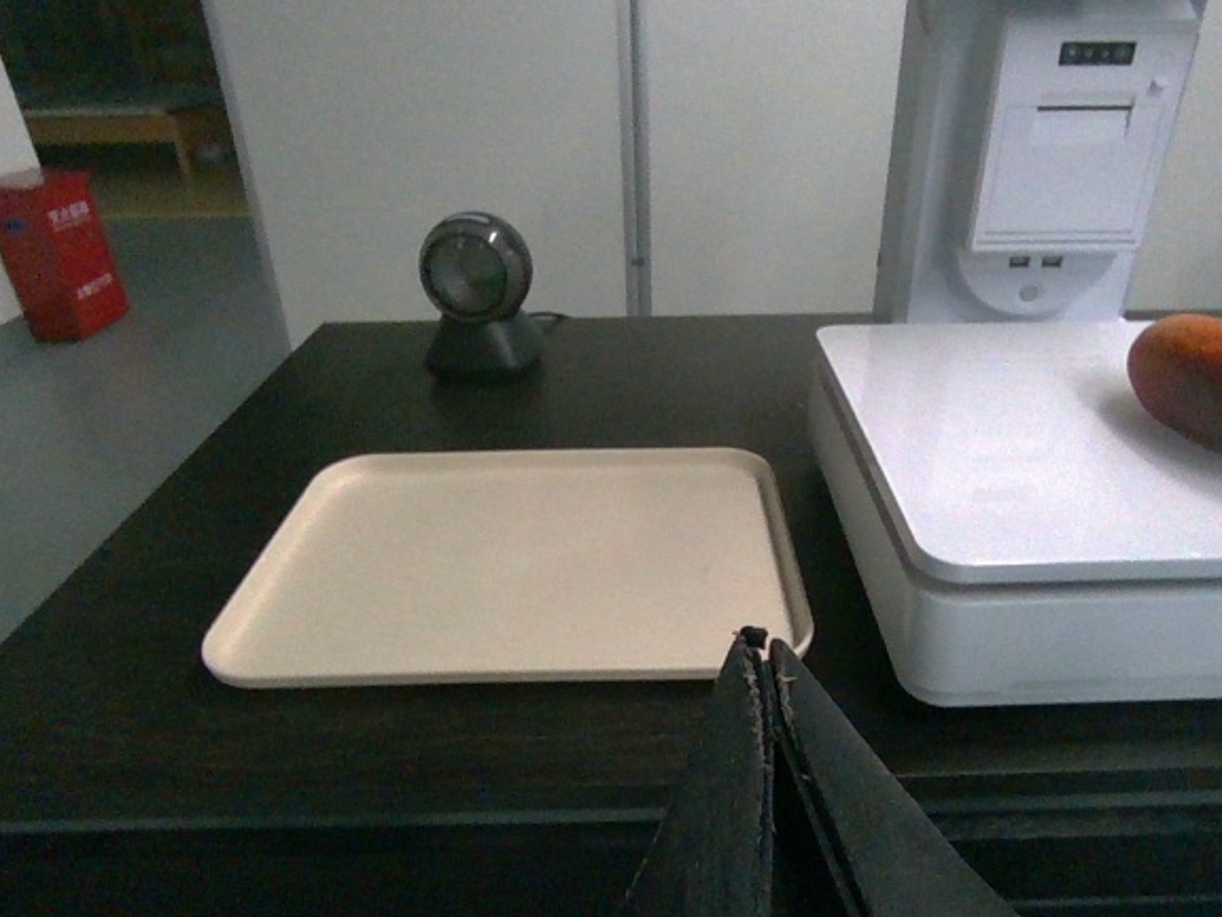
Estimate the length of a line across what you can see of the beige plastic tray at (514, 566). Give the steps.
Actual size ≈ 30.2 cm
Opposite edges: (249, 572), (794, 560)
Apparent size = √((794 - 249)² + (572 - 560)²) = 545 px
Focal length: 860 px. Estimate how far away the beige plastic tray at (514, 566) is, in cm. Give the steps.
Depth = focal length · actual size / apparent size = 860 · 30.2 / 545 = 47.7 cm
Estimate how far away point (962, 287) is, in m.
0.633
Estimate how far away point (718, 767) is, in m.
0.079
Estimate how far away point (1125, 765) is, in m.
0.358
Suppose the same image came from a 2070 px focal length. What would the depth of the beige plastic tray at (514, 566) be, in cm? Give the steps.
Depth = focal length · actual size / apparent size = 2070 · 30.2 / 545 = 114.7 cm
